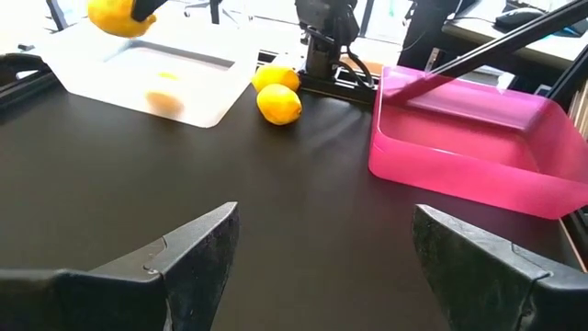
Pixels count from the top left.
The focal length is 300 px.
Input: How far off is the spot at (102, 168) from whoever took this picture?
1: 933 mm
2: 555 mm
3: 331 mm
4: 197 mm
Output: 3
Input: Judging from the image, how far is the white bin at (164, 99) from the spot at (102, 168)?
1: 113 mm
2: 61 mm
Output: 1
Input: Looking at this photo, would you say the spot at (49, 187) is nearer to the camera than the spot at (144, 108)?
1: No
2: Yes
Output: 2
